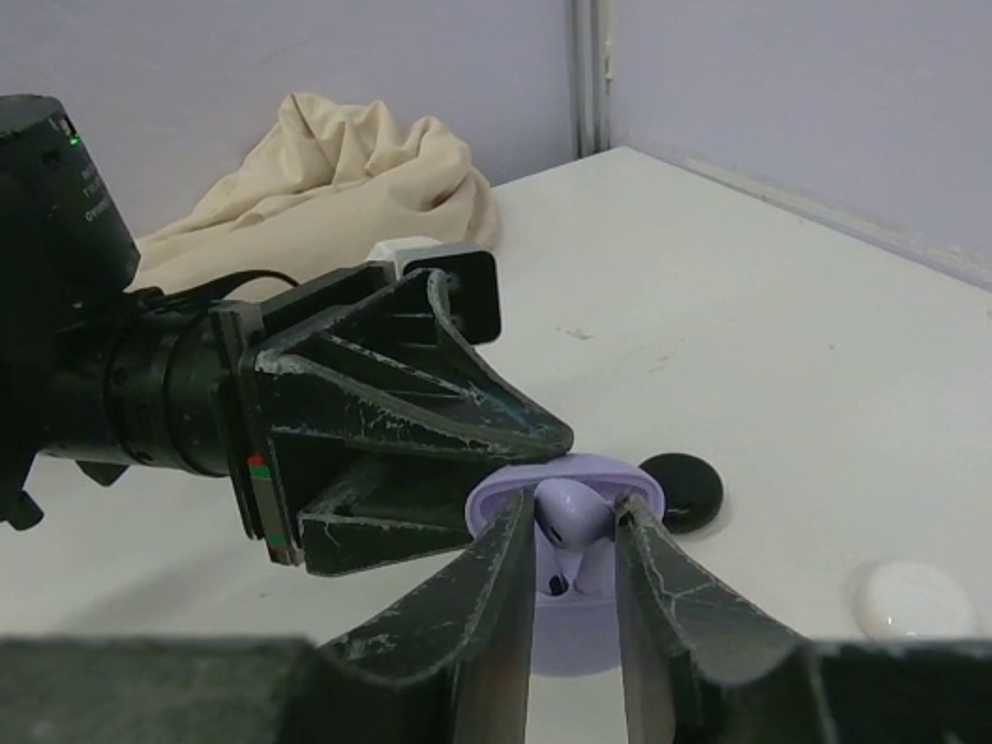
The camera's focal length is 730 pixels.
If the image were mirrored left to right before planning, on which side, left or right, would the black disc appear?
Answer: left
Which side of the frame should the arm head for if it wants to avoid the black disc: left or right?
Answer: left
